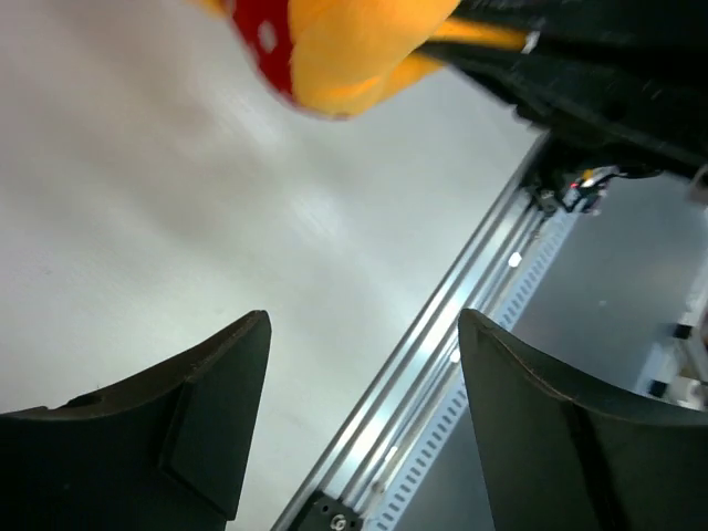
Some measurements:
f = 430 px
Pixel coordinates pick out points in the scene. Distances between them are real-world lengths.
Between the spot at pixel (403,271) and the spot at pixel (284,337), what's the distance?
About 139mm
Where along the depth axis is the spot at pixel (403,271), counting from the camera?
About 437mm
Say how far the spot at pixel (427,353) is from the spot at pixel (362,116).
About 252mm
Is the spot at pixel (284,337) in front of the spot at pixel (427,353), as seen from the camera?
Yes
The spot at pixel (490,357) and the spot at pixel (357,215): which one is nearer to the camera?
The spot at pixel (490,357)
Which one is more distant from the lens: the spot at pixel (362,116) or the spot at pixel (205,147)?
The spot at pixel (362,116)
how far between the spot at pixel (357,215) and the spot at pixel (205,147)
About 145mm
